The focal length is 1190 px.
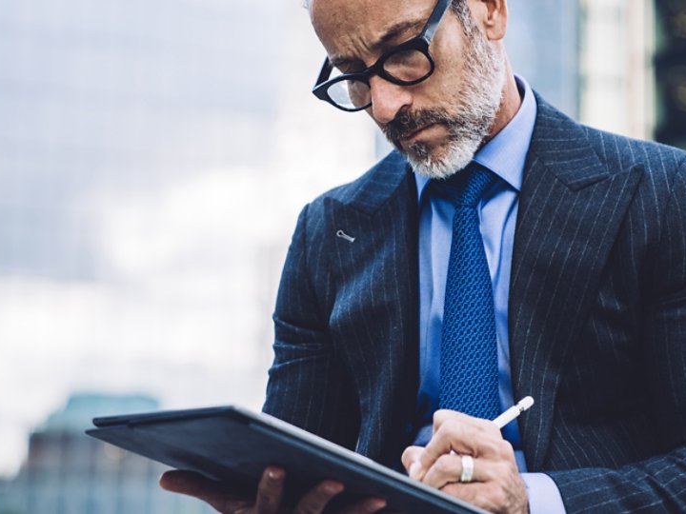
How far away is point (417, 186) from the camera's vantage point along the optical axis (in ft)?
8.02

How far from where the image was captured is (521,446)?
212cm

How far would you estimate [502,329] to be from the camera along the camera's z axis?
86.9 inches

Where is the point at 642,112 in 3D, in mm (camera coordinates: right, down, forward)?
(9391, -4524, 37067)

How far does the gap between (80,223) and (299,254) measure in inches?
1445

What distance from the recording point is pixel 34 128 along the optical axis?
3841 centimetres

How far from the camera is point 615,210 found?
215 cm

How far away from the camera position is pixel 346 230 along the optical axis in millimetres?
2451

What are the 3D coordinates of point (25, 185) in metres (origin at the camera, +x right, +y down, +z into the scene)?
(-10.11, -2.29, 37.82)

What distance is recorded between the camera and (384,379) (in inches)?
87.3

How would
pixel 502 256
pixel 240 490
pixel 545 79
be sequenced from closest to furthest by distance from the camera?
pixel 240 490 → pixel 502 256 → pixel 545 79

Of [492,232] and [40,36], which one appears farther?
[40,36]

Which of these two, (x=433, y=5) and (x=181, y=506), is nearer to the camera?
(x=433, y=5)

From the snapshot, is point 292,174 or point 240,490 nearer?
point 240,490

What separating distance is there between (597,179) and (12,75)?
38767 millimetres

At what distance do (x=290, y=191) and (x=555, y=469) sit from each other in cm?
3981

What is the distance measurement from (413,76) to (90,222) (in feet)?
122

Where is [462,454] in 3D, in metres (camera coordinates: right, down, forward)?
(0.18, 0.30, 1.80)

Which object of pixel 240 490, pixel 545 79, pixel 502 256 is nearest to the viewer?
pixel 240 490

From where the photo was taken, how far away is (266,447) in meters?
1.58

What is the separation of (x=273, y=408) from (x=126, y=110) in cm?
3773

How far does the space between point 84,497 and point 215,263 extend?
28.6 feet

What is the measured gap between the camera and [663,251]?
2108mm
